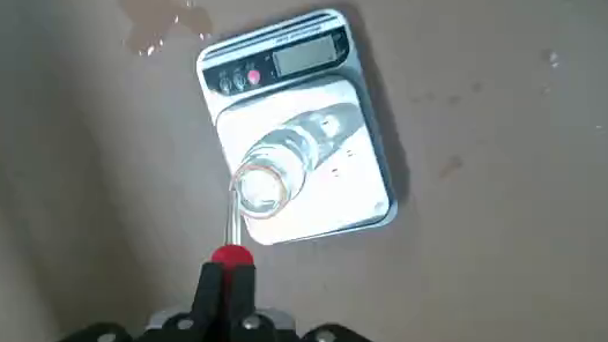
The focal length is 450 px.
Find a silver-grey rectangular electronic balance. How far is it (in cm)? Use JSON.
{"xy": [364, 202], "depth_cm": 40.5}
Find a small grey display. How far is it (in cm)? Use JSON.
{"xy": [305, 57], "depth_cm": 40.0}
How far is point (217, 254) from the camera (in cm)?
15.4
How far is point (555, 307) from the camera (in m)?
0.412
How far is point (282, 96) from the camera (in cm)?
40.4
